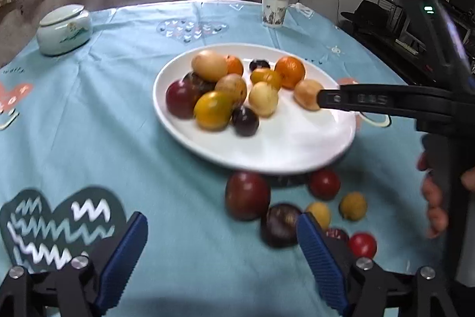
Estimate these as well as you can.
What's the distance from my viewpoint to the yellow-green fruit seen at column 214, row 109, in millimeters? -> 249 mm.
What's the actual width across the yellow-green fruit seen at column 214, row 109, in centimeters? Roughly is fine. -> roughly 4 cm
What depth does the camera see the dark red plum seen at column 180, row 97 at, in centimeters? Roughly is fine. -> It's about 26 cm away.
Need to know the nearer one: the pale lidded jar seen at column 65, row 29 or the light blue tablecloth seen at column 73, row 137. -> the light blue tablecloth
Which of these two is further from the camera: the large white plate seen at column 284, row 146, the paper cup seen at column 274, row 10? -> Probably the paper cup.
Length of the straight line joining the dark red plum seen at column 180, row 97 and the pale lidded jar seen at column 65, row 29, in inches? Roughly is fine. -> That's roughly 14 in.
